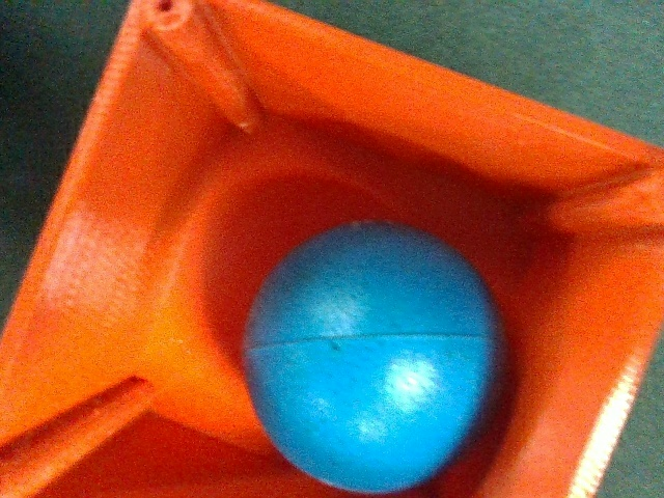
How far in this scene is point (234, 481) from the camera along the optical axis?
16.3 centimetres

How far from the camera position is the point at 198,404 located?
182 mm

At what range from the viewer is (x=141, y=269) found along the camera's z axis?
0.511ft

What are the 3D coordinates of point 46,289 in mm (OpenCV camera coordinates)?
(-49, 7, 108)

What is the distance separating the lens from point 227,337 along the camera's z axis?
0.181 meters

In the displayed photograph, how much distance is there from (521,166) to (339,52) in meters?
0.050

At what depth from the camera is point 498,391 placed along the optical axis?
13.3 cm

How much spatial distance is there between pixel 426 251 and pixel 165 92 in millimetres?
62

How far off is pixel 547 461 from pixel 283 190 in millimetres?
100

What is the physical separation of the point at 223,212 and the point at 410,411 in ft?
0.283

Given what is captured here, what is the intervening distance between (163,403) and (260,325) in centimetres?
6.3

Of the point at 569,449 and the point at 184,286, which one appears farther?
the point at 184,286

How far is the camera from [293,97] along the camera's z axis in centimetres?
14.9

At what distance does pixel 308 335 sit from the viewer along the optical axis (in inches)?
4.99

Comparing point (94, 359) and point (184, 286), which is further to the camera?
point (184, 286)

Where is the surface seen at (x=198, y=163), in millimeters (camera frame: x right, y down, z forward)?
(-35, -23, 166)

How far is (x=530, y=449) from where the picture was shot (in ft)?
0.413

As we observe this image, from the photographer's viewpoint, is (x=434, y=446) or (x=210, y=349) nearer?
(x=434, y=446)

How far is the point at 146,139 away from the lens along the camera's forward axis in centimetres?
12.5

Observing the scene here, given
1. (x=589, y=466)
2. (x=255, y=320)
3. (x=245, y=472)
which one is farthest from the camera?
(x=245, y=472)

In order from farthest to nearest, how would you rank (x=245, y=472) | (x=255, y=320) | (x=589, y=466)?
(x=245, y=472), (x=255, y=320), (x=589, y=466)

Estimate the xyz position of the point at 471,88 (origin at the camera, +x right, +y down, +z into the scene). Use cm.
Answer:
(2.2, -2.6, 10.3)

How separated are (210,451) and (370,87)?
10.9cm
